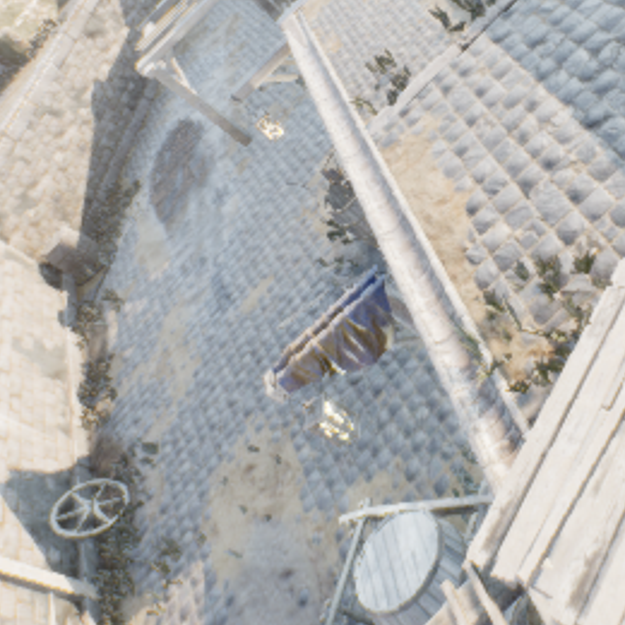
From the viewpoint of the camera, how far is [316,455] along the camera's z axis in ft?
38.2

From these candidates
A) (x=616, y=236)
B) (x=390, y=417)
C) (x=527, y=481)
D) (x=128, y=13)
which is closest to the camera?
(x=527, y=481)

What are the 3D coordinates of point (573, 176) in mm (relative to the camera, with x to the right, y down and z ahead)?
(2022, -1035, 5683)

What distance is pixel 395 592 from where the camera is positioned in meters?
7.12

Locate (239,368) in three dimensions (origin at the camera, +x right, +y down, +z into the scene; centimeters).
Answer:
(-116, 84, 1415)

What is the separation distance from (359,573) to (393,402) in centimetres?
363

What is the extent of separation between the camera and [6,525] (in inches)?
538

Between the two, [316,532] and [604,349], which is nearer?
[604,349]

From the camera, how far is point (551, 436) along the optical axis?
15.2ft

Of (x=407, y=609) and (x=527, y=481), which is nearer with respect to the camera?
(x=527, y=481)

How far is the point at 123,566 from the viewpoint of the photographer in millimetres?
13794

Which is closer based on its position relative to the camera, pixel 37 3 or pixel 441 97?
pixel 441 97

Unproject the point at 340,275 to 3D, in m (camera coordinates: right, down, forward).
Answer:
(0.51, -0.68, 13.27)

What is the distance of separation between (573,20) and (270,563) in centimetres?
807

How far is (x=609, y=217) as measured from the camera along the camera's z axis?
17.2ft

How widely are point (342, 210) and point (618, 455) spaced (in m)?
8.22

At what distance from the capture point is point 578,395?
185 inches

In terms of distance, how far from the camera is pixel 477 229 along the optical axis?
20.5 feet

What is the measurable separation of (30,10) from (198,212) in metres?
13.4

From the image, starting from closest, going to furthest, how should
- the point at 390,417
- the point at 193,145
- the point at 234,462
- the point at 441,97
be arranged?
1. the point at 441,97
2. the point at 390,417
3. the point at 234,462
4. the point at 193,145

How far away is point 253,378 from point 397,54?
6.68 meters

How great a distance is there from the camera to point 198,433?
14098 mm

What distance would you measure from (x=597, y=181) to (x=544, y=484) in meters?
2.27
